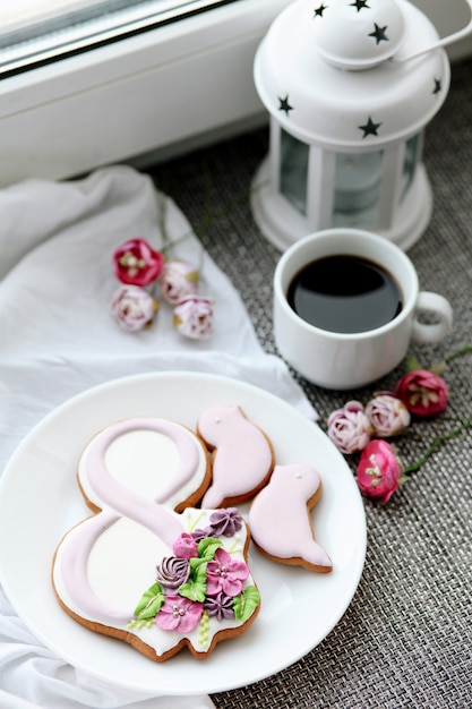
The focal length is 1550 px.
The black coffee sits 84.0 centimeters from the camera.
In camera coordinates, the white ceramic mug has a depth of 81.0 centimeters.
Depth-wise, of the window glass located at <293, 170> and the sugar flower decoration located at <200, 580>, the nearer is the sugar flower decoration.
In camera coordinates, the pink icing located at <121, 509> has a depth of 77.9 centimeters.
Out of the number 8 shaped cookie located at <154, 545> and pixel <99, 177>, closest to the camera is the number 8 shaped cookie located at <154, 545>.
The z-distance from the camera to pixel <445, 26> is 90.6 centimeters.
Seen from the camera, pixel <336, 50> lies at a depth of 79.6 centimeters.
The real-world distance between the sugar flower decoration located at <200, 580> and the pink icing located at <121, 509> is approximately 5.8 centimeters.
